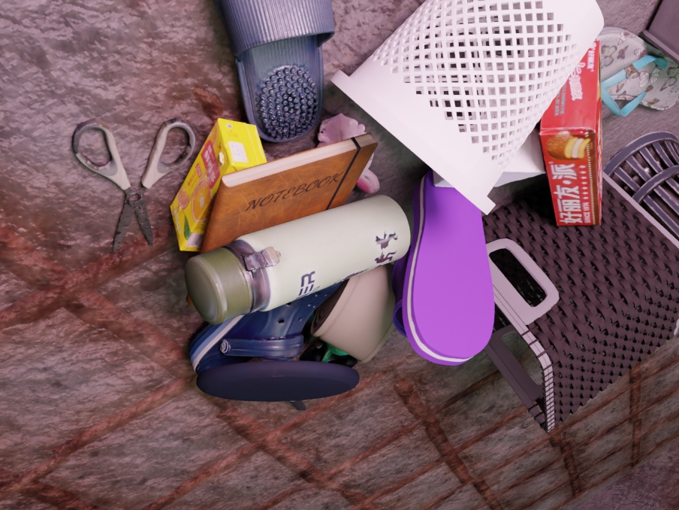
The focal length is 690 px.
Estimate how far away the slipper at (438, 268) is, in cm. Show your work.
Edges: (433, 171), (433, 363)
Real size parallel to the image plane ≈ 22.1 cm
Size in pixels = 363 − 171 = 192 px
Depth = focal length × real size / size in pixels = 690 × 22.1 / 192 = 79.4 cm
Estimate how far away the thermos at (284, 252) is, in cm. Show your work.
Edges: (189, 296), (406, 216)
Real size parallel to the image plane ≈ 23.1 cm
Size in pixels = √((406 − 189)² + (296 − 216)²) = 231 px
Depth = focal length × real size / size in pixels = 690 × 23.1 / 231 = 69.0 cm
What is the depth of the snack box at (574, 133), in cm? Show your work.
Edges: (596, 40), (596, 224)
Real size parallel to the image plane ≈ 21.7 cm
Size in pixels = 224 − 40 = 184 px
Depth = focal length × real size / size in pixels = 690 × 21.7 / 184 = 81.4 cm
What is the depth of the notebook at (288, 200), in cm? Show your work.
Edges: (201, 253), (375, 139)
Real size parallel to the image plane ≈ 21.7 cm
Size in pixels = √((375 − 201)² + (253 − 139)²) = 208 px
Depth = focal length × real size / size in pixels = 690 × 21.7 / 208 = 72.0 cm
